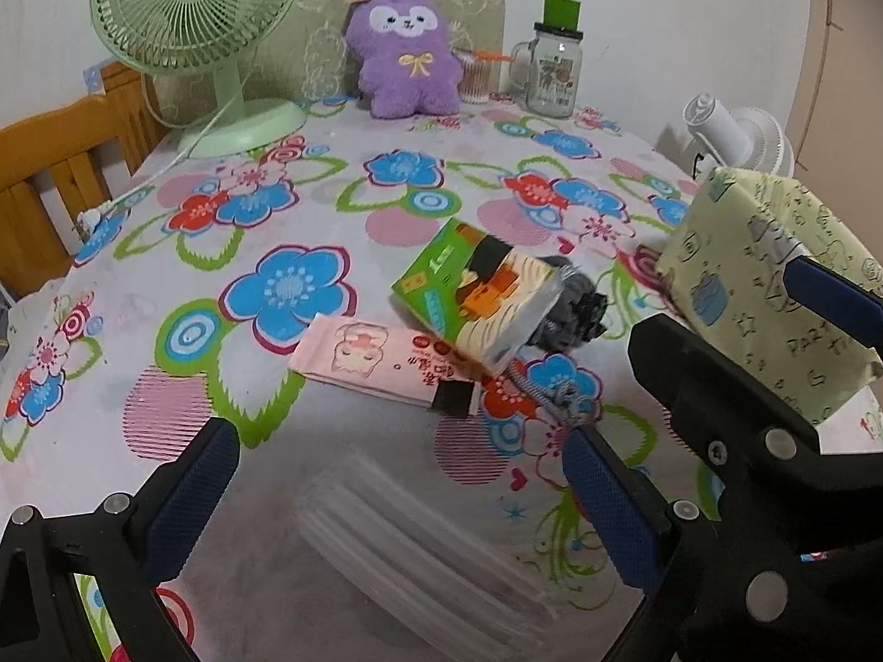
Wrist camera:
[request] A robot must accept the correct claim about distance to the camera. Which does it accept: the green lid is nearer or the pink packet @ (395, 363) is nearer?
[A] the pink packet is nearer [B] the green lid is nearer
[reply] [A] the pink packet is nearer
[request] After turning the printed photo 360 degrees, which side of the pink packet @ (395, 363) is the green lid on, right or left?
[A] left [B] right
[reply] [B] right
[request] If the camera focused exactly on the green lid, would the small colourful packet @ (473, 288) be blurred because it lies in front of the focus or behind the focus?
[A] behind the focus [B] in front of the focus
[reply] [B] in front of the focus
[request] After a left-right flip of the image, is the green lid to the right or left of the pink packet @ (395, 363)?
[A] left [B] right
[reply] [A] left
